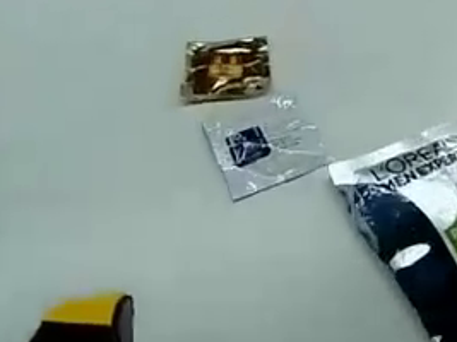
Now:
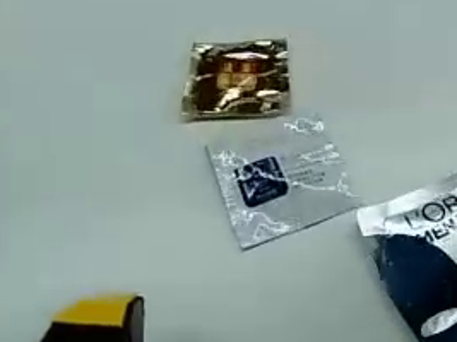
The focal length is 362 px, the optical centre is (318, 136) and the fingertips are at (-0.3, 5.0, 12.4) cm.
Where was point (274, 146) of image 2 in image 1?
[258, 118]
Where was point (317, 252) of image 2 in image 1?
[297, 200]
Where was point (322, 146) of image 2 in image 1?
[299, 117]
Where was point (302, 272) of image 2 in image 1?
[285, 218]
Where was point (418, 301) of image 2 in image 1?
[387, 238]
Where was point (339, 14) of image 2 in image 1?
[313, 14]
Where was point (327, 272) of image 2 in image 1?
[307, 218]
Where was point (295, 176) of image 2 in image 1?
[276, 141]
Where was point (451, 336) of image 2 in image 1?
[418, 268]
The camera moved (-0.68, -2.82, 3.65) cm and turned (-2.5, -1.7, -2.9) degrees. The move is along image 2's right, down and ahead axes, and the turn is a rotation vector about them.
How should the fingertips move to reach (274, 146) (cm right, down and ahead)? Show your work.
Match in image 1: (258, 118)
Lens distortion: small
Corrected for the turn = (258, 118) rotated by (2.5, 1.7, 2.9) degrees = (270, 99)
Parallax in y = 99 - 146 = -47 px
Pixels from centre = 99 - 136 = -37 px
Depth = (focal length · move down - pixels from centre · move ahead) / parallax = (362 · (-2.82) - (-37) · 3.65) / (-47) = (-1020.84 - (-135.05)) / (-47) = -885.79 / (-47) = 18.8 cm
Right of the camera = (x - centre x) · depth / focal length = (274 - 318) · 18.8 / 362 = -2.3 cm
Down from the camera = (y - centre y) · depth / focal length = (146 - 136) · 18.8 / 362 = 0.5 cm
From the fingertips = (right, down, depth) - fingertips = (-2.3, 0.5, 18.8) - (-0.3, 5.0, 12.4) = (-2.0, -4.5, 6.4) cm
Would the fingertips close on that exact spot? no
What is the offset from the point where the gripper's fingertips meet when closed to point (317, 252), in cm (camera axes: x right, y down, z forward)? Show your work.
Match in image 1: (297, 200)
Lens distortion: small
Corrected for the turn = (297, 200) rotated by (2.5, 1.7, 2.9) degrees = (305, 183)
Parallax in y = 183 - 252 = -69 px
Pixels from centre = 183 - 136 = 47 px
Depth = (focal length · move down - pixels from centre · move ahead) / parallax = (362 · (-2.82) - 47 · 3.65) / (-69) = (-1020.84 - 171.55) / (-69) = -1192.39 / (-69) = 17.3 cm
Right of the camera ≈ -0.1 cm
Down from the camera ≈ 5.7 cm
From the fingertips = (right, down, depth) - fingertips = (-0.1, 5.7, 17.3) - (-0.3, 5.0, 12.4) = (0.2, 0.7, 4.9) cm
Would the fingertips close on that exact spot? no
